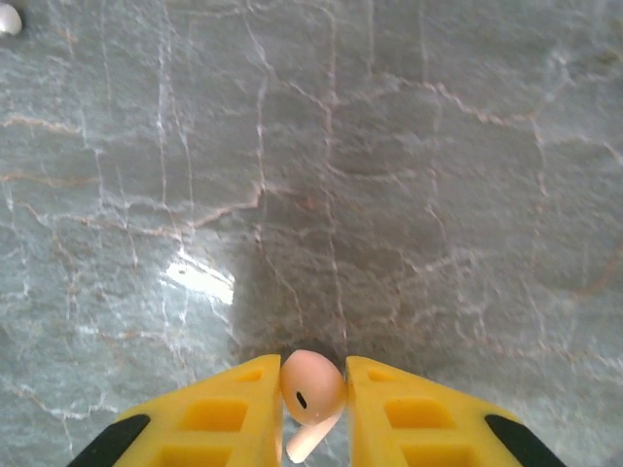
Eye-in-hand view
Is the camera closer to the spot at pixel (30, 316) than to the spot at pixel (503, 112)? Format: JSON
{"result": false}
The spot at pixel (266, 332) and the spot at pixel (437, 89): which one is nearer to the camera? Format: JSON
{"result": "spot at pixel (437, 89)"}
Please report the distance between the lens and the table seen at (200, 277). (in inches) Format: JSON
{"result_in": 3.6}
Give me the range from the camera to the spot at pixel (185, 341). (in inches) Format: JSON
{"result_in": 3.9}
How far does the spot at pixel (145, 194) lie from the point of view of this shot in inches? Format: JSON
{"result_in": 3.4}
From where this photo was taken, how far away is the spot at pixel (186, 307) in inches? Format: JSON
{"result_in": 3.7}
